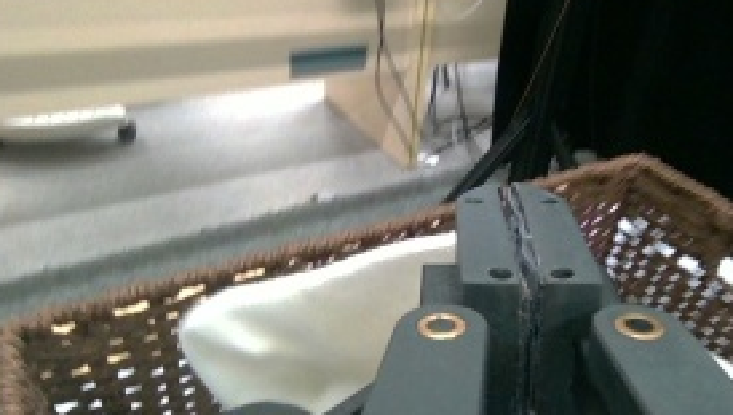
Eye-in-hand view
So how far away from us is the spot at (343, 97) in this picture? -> 6.5ft
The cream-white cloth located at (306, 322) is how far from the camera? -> 0.5ft
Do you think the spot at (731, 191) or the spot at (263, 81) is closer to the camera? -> The spot at (731, 191)
